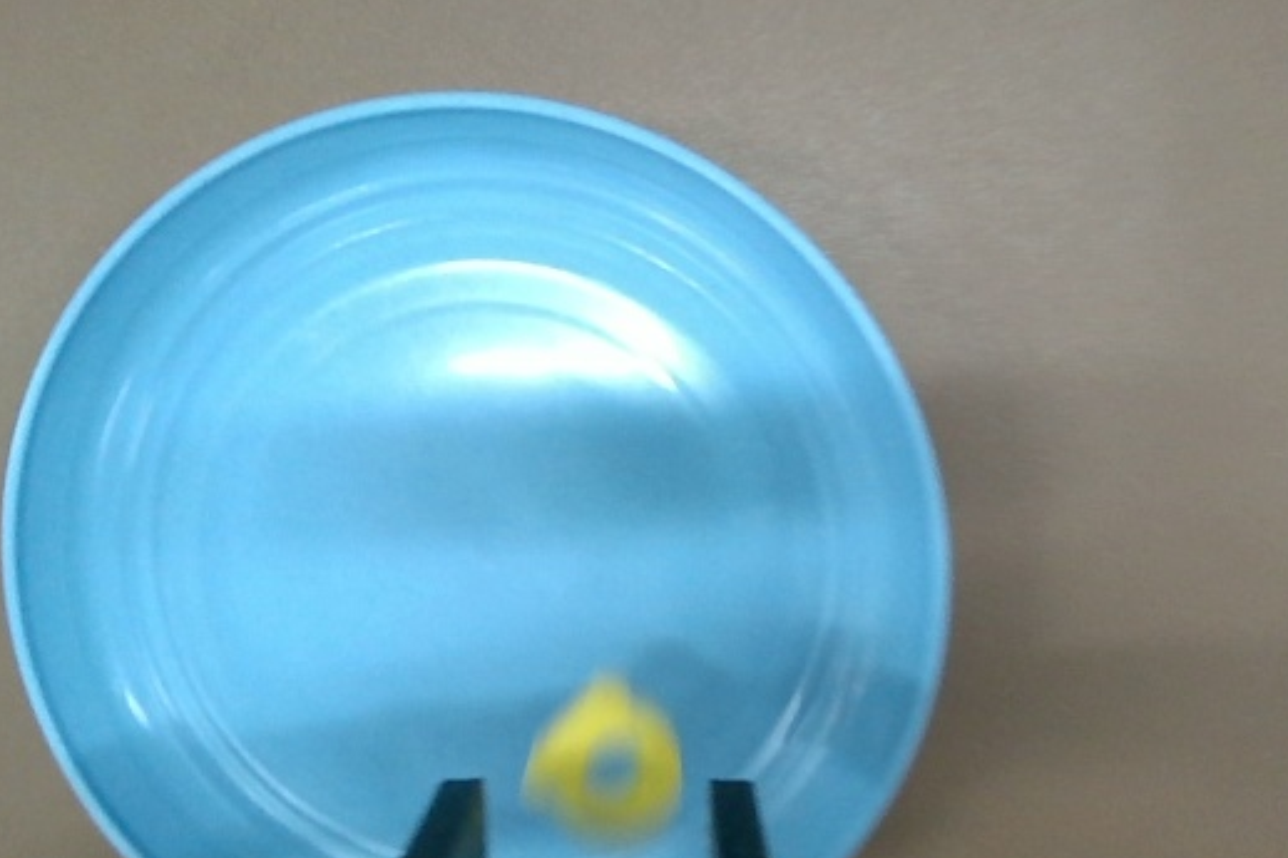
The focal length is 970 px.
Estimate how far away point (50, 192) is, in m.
0.220
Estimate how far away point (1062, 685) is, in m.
0.226
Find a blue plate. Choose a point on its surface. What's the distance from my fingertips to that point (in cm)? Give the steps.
Where the fingertips would meet: at (593, 832), depth ≈ 16.4 cm
Blue plate: at (302, 486), depth ≈ 21.9 cm
Forward = object depth − fingertip depth = 21.9 − 16.4 = 5.5 cm
Right of the fingertips ≈ -7.0 cm
Down from the fingertips ≈ -5.8 cm
Straight-line distance = √(forward² + right² + down²) = √(5.5² + (-7.0)² + (-5.8)²) = 10.6 cm
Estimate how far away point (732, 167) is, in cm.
21.3
